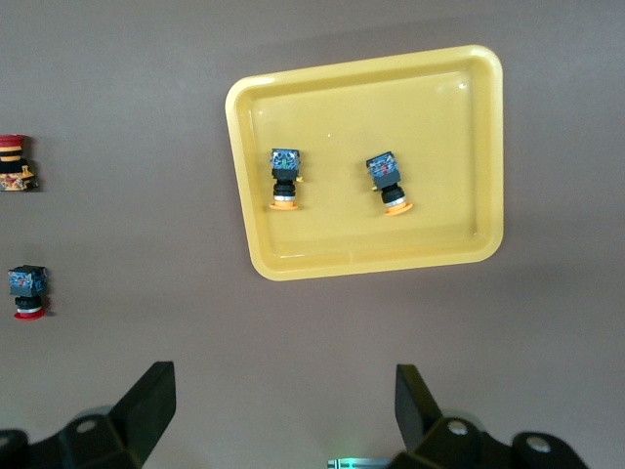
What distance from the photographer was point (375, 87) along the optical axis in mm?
476

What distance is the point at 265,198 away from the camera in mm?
517

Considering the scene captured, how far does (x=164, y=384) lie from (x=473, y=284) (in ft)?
1.582

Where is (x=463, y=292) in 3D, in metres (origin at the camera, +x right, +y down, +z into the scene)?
(0.211, 0.081, 0.536)

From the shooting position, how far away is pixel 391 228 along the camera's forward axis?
0.521 m

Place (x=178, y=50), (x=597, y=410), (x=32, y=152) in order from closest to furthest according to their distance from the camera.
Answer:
(x=178, y=50) → (x=32, y=152) → (x=597, y=410)

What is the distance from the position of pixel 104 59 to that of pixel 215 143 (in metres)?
0.176

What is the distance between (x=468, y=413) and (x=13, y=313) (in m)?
0.733

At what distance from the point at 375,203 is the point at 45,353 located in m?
0.578

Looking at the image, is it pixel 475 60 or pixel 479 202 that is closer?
pixel 475 60

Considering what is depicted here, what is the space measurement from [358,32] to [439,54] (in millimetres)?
101

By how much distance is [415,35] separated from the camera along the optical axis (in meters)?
0.457

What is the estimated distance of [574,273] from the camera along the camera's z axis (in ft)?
1.700

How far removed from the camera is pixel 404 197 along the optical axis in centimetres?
48.1

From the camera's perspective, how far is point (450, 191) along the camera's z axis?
503 millimetres

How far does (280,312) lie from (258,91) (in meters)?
0.309

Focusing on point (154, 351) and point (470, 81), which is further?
point (154, 351)

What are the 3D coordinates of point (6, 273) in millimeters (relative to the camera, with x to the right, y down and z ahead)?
(-474, 57, 575)

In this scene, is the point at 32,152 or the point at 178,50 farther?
the point at 32,152

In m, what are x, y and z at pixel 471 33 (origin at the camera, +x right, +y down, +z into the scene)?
(0.189, -0.245, 0.453)

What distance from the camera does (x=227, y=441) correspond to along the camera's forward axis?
62.8 centimetres

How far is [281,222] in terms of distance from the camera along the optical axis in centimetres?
52.7

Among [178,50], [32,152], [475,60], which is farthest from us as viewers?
[32,152]
